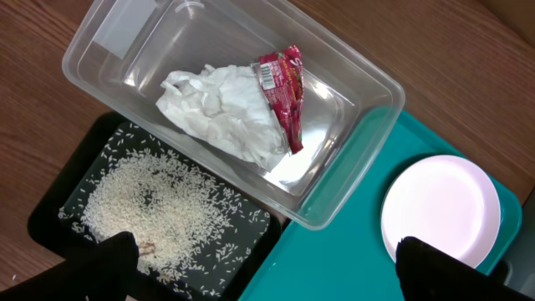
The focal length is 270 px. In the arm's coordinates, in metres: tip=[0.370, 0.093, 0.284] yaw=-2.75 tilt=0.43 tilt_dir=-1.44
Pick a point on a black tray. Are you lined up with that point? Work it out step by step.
Black tray: pixel (51, 232)
Going straight down, the gripper lands at: (244, 168)
Error right in the picture: about -0.253 m
Error up in the picture: about -0.085 m
Picture right, in the arm's axes = (cos(yaw), sin(yaw)) = (cos(-2.75), sin(-2.75)) = (-0.924, -0.382)
Picture up, in the arm's axes = (-sin(yaw), cos(yaw)) = (0.382, -0.924)
Move = error right * picture right + error up * picture up = -0.253 * (-0.924, -0.382) + (-0.085) * (0.382, -0.924) = (0.201, 0.175) m
Goal = tip + move = (0.370, 0.093) + (0.201, 0.175) = (0.571, 0.268) m
Length of the move = sqrt(0.201^2 + 0.175^2) = 0.267 m
Lined up (within 0.02 m)? 0.267 >= 0.02, so no
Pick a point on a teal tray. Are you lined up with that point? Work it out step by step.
Teal tray: pixel (329, 263)
Going straight down, the gripper lands at: (244, 168)
Error right in the picture: about 0.126 m
Error up in the picture: about -0.143 m
Picture right, in the arm's axes = (cos(yaw), sin(yaw)) = (cos(-2.75), sin(-2.75)) = (-0.924, -0.382)
Picture up, in the arm's axes = (-sin(yaw), cos(yaw)) = (0.382, -0.924)
Move = error right * picture right + error up * picture up = 0.126 * (-0.924, -0.382) + (-0.143) * (0.382, -0.924) = (-0.171, 0.084) m
Goal = tip + move = (0.370, 0.093) + (-0.171, 0.084) = (0.199, 0.177) m
Length of the move = sqrt((-0.171)^2 + 0.084^2) = 0.191 m
Lined up (within 0.02 m)? 0.191 >= 0.02, so no
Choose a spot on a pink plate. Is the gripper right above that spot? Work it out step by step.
Pink plate: pixel (440, 206)
Going straight down, the gripper lands at: (244, 168)
Error right in the picture: about 0.298 m
Error up in the picture: about -0.059 m
Picture right, in the arm's axes = (cos(yaw), sin(yaw)) = (cos(-2.75), sin(-2.75)) = (-0.924, -0.382)
Picture up, in the arm's axes = (-sin(yaw), cos(yaw)) = (0.382, -0.924)
Move = error right * picture right + error up * picture up = 0.298 * (-0.924, -0.382) + (-0.059) * (0.382, -0.924) = (-0.298, -0.059) m
Goal = tip + move = (0.370, 0.093) + (-0.298, -0.059) = (0.072, 0.034) m
Length of the move = sqrt((-0.298)^2 + (-0.059)^2) = 0.304 m
Lined up (within 0.02 m)? 0.304 >= 0.02, so no
